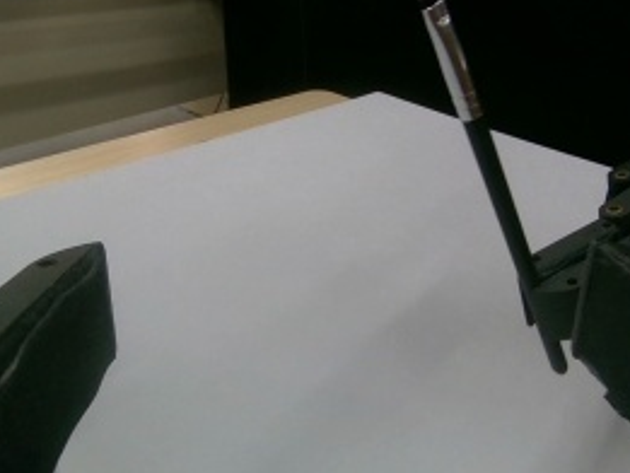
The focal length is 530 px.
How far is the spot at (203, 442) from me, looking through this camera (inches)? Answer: 9.1 in
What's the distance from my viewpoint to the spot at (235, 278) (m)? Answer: 0.333 m
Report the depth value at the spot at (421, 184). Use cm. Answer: 46.9 cm
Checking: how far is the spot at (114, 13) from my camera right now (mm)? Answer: 1498 mm
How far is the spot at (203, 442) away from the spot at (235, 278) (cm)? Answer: 12.1 cm
